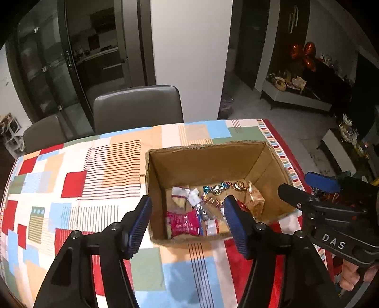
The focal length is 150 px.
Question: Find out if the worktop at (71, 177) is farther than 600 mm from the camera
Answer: No

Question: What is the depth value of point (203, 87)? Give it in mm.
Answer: Roughly 1175 mm

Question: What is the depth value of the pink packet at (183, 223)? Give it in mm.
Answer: Roughly 282 mm

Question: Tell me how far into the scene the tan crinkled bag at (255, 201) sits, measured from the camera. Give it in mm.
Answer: Roughly 272 mm

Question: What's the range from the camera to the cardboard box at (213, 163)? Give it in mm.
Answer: Roughly 287 mm

